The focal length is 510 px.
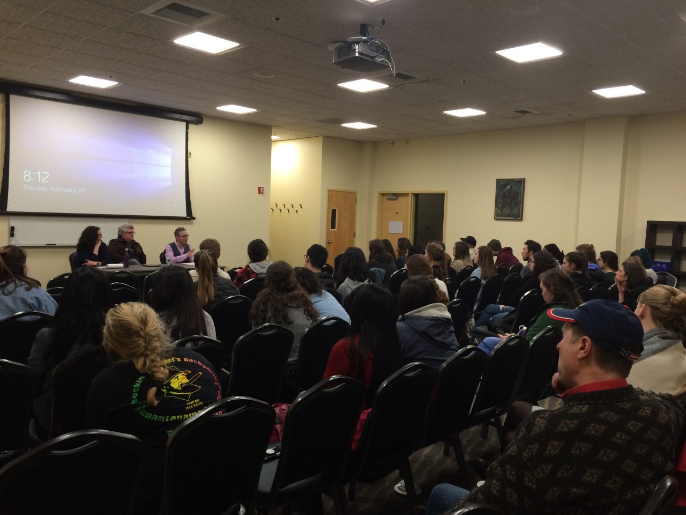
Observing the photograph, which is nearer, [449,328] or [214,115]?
[449,328]

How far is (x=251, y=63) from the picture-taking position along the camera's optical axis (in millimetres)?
5988

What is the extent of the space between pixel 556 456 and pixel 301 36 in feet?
15.5

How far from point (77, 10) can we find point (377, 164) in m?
8.39

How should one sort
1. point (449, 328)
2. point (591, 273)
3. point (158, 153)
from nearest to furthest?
1. point (449, 328)
2. point (591, 273)
3. point (158, 153)

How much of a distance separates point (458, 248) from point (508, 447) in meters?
5.94

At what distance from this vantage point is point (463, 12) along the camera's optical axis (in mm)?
4301

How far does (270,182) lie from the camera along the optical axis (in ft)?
37.0

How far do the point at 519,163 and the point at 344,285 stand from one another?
6.52 meters

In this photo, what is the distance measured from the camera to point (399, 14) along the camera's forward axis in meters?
4.40

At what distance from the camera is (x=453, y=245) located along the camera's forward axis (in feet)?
36.0

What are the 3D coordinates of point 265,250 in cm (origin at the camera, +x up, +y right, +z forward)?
(7, -79, 523)

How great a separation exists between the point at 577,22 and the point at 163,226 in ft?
23.4

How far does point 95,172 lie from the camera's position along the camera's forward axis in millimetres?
8195

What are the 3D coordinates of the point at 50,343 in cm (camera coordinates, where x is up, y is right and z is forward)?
(-39, -134, 236)

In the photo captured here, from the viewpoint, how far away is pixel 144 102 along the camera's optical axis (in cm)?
843

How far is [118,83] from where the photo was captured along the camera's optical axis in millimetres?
7215

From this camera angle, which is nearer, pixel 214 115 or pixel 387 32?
pixel 387 32

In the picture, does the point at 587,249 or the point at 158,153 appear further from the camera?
the point at 158,153

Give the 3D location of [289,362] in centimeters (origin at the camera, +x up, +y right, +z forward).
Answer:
(-67, -35, 330)

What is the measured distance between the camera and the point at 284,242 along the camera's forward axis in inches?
485

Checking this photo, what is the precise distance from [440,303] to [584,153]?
291 inches

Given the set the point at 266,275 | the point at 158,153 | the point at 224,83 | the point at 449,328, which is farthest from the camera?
the point at 158,153
